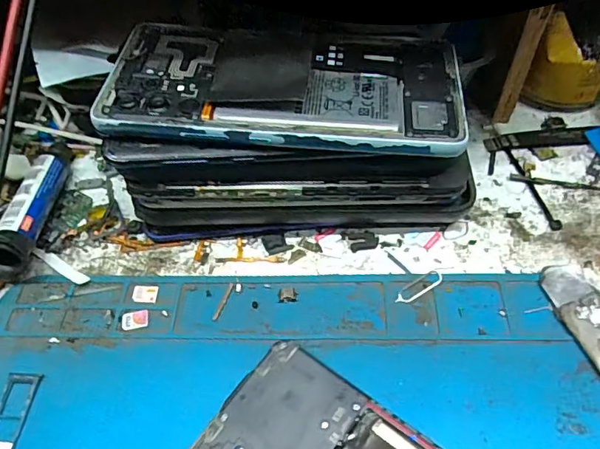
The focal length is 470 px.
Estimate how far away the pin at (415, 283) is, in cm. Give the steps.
Opposite edges: (394, 302), (441, 273)
True span across the line of sight ≈ 2.6 cm
Apparent span = √((441 − 394)² + (302 − 273)²) = 55 px
Depth = focal length × true span ÷ apparent span = 470 × 2.6 ÷ 55 = 22.2 cm
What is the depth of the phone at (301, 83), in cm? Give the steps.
Opposite edges: (104, 81), (463, 100)
True span across the line of sight ≈ 15.9 cm
Apparent span = √((463 − 104)² + (100 − 81)²) = 360 px
Depth = focal length × true span ÷ apparent span = 470 × 15.9 ÷ 360 = 20.8 cm
